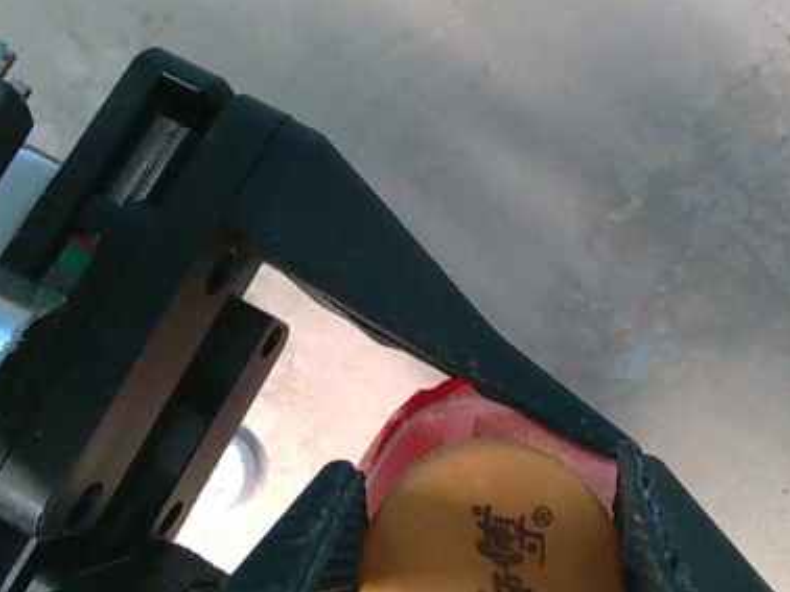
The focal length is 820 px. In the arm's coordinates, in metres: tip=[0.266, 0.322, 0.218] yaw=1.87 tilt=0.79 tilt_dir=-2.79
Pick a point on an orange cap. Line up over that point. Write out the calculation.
Orange cap: pixel (492, 584)
Going straight down, the gripper lands at: (493, 502)
Gap right in the image ≈ 0.001 m
Gap up in the image ≈ -0.009 m
Image right, in the arm's axes = (cos(yaw), sin(yaw)) = (cos(1.87), sin(1.87)) = (-0.295, 0.956)
Image up, in the arm's axes = (-sin(yaw), cos(yaw)) = (-0.956, -0.295)
Move = gap right × image right + gap up × image up = 0.001 × (-0.295, 0.956) + (-0.009) × (-0.956, -0.295) = (0.008, 0.004) m
Goal = tip + move = (0.266, 0.322) + (0.008, 0.004) = (0.274, 0.326) m
Length of the move = √(0.008² + 0.004²) = 0.009 m
Lined up before the move (within 0.02 m)? 0.009 < 0.02, so yes
